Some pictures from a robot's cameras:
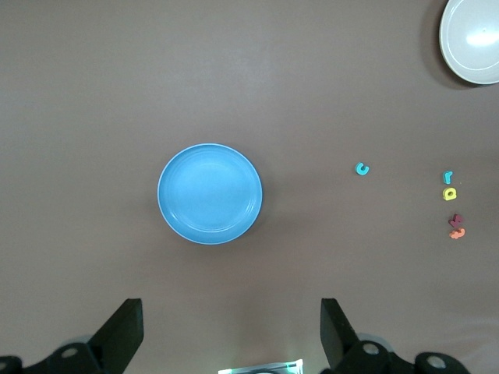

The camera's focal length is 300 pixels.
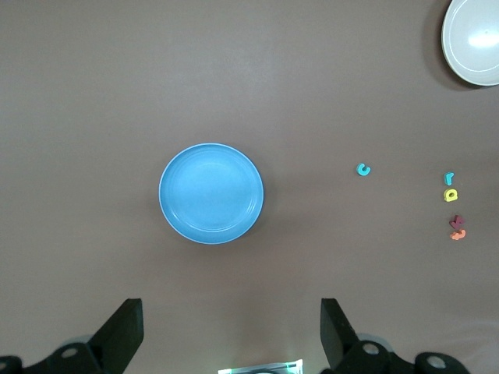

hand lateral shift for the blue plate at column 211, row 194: Left 7 centimeters.
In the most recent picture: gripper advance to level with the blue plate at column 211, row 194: 44 centimeters.
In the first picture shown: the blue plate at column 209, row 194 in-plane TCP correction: Left 7 centimeters / up 2 centimeters.
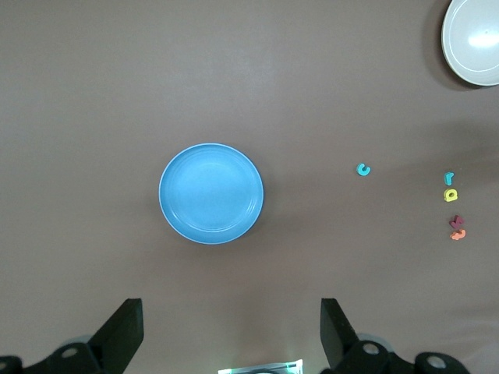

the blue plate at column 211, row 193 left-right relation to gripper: Left.
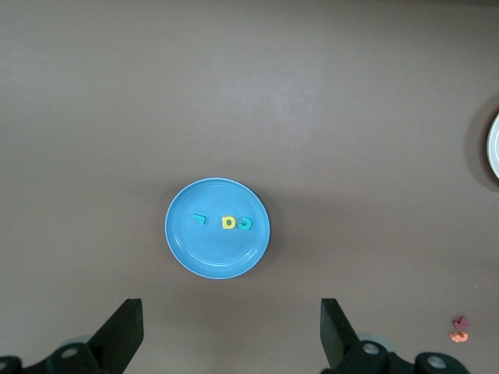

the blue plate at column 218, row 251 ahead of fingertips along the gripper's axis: 43 centimeters.
